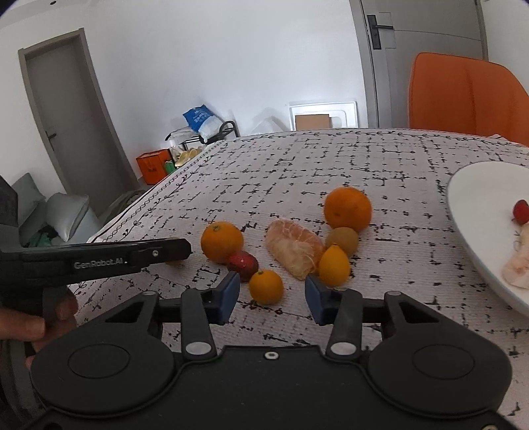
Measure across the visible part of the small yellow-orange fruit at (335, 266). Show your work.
Real size ≈ 2.4 cm
Edge pixels: (320, 259), (350, 274)
Size in pixels = √((350 - 320)² + (274 - 259)²) = 34 px
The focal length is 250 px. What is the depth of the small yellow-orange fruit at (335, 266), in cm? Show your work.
Depth = focal length × real size / size in pixels = 250 × 2.4 / 34 = 17.6 cm
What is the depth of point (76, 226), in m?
1.148
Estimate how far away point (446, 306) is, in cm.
13.1
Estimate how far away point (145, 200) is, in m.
0.378
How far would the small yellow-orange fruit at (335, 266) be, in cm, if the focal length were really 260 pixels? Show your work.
Depth = focal length × real size / size in pixels = 260 × 2.4 / 34 = 18.4 cm
